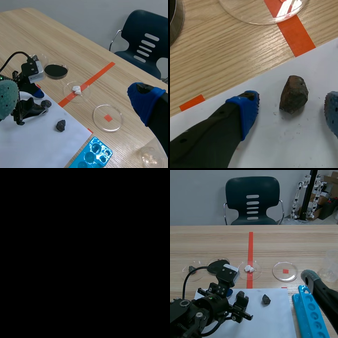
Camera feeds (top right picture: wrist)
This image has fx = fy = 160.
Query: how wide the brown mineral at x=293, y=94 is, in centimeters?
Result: 1.9 centimeters
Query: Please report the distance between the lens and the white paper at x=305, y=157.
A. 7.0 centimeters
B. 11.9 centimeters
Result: B. 11.9 centimeters
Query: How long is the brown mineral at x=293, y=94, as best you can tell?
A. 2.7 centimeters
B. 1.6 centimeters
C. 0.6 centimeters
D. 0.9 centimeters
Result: A. 2.7 centimeters
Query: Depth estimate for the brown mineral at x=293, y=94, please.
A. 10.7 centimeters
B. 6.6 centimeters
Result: A. 10.7 centimeters
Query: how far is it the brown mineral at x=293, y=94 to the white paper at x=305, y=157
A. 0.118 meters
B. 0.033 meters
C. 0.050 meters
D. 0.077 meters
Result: C. 0.050 meters
